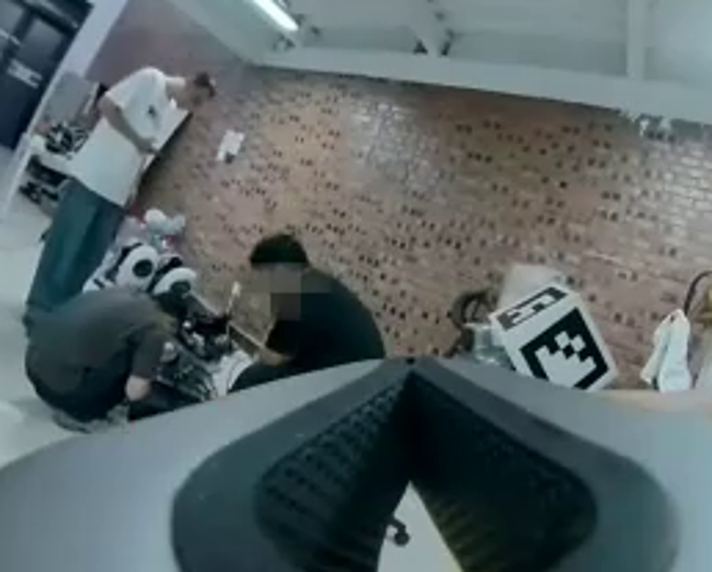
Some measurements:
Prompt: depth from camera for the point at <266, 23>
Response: 3.54 meters

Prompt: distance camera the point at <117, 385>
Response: 1.57 meters

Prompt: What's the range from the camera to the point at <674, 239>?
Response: 1.90 meters

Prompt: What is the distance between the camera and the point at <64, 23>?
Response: 5.76 meters

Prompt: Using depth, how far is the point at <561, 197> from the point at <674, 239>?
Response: 0.68 meters

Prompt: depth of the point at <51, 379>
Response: 1.47 meters

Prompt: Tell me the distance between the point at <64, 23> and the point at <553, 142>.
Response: 8.25 meters

